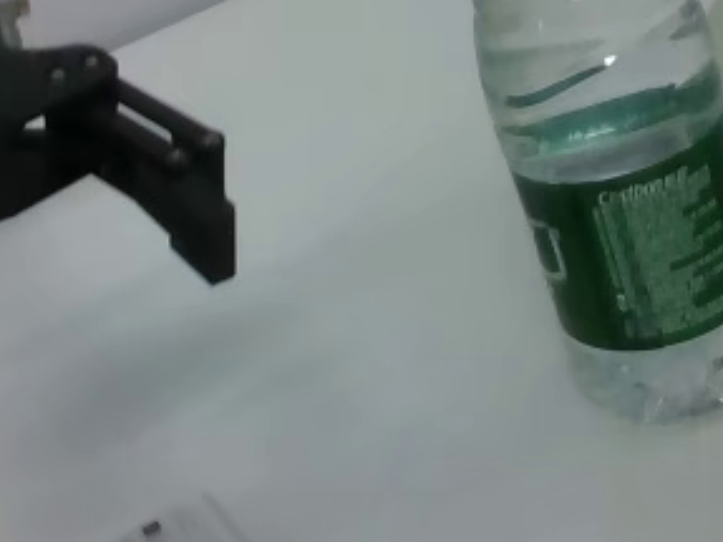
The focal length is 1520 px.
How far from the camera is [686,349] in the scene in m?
0.400

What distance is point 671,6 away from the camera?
14.42 inches

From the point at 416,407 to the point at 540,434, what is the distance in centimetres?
4.7

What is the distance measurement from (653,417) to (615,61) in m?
0.107

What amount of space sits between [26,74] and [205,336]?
0.603 feet

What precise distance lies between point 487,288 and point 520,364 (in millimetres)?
50

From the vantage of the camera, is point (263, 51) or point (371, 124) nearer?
point (371, 124)

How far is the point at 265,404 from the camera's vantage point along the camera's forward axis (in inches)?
19.62

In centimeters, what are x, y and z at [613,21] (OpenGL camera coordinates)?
(6.1, 6.0, -36.3)

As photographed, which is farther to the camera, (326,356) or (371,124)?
(371,124)

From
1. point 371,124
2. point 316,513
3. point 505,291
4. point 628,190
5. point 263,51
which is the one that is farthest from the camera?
point 263,51

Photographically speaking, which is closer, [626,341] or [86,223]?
[626,341]

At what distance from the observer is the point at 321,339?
0.522 m

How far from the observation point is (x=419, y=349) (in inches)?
19.51

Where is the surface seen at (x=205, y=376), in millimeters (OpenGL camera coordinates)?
(-53, -36, -526)

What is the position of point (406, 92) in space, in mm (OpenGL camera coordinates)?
(20, 80, -679)

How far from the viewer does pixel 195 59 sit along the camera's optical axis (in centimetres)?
80.5

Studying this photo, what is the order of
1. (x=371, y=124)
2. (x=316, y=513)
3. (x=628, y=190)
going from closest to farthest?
(x=628, y=190) < (x=316, y=513) < (x=371, y=124)

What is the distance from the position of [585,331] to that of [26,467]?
0.206 m

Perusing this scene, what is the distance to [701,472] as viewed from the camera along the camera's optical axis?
399 millimetres

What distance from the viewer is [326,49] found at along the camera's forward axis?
0.758 m

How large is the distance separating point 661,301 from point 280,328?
17.9cm

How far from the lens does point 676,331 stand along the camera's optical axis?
15.63 inches
